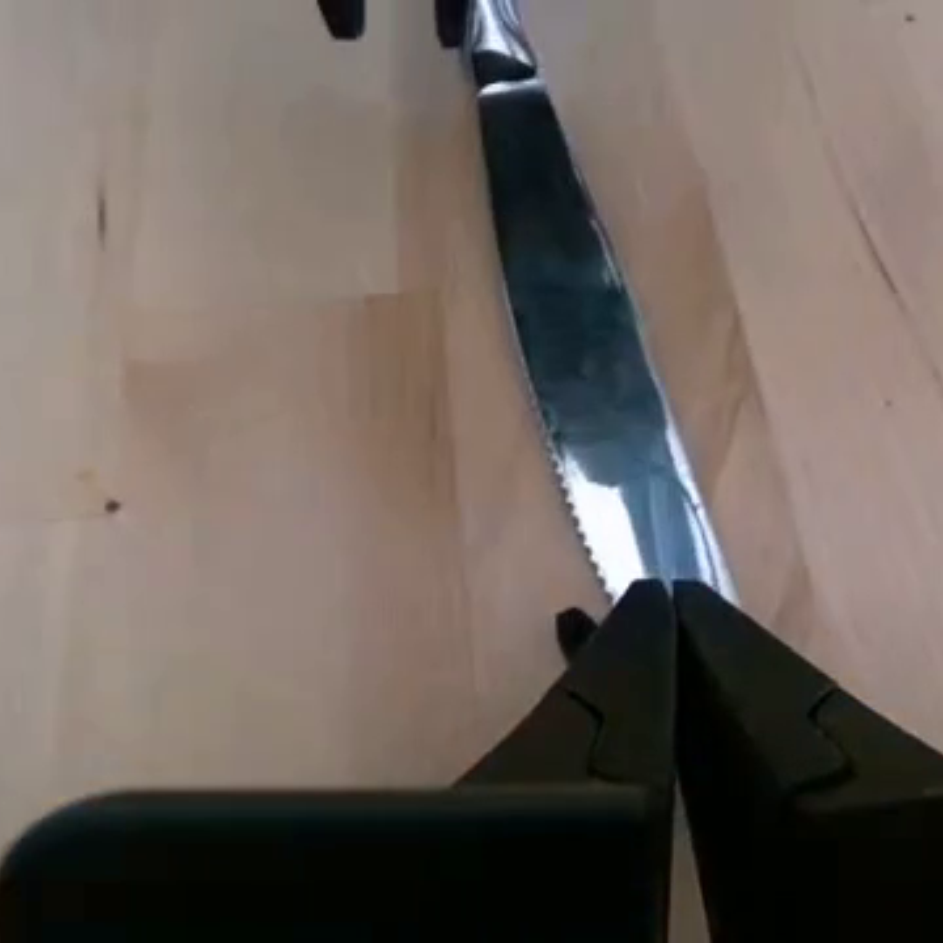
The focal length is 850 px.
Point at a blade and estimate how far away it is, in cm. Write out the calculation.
Location: (601, 404)
Opposite edges: (514, 329), (623, 291)
Span in pixels = sqrt((623 - 514)^2 + (329 - 291)^2) = 115 px
Physical span: about 2.2 cm
Depth = focal length * physical span / span in pixels = 850 * 2.2 / 115 = 16.3 cm
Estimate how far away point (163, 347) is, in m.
0.153
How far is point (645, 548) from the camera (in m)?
0.139
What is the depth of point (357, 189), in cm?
16.8
